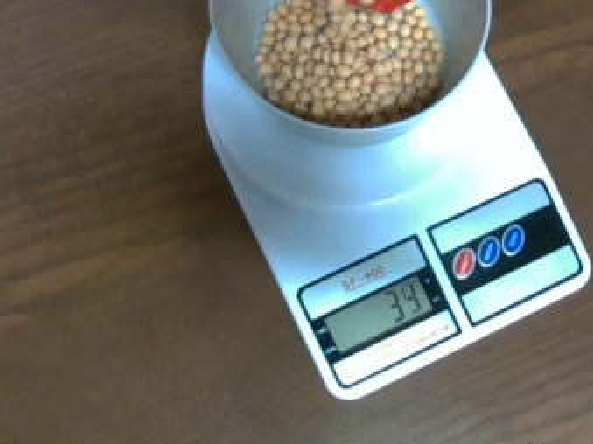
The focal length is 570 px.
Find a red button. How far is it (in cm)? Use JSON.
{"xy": [466, 259], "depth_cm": 29.2}
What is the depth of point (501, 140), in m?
0.298
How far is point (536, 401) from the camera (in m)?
0.303
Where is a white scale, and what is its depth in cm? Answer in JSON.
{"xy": [417, 233], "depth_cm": 29.0}
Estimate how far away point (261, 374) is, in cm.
29.9
